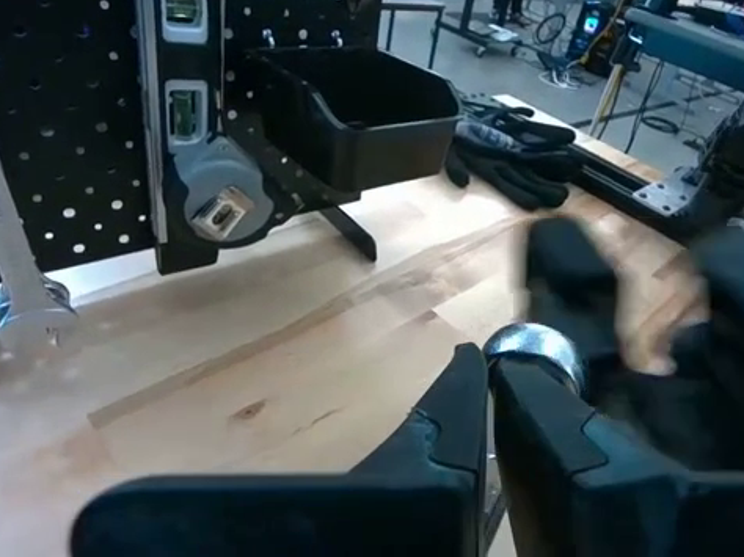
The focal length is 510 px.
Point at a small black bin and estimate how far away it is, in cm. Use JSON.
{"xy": [360, 110], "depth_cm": 36.8}
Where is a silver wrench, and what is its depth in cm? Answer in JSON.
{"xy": [32, 306], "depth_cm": 21.6}
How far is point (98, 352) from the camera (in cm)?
30.0
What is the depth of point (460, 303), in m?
0.408
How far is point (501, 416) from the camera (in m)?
0.089
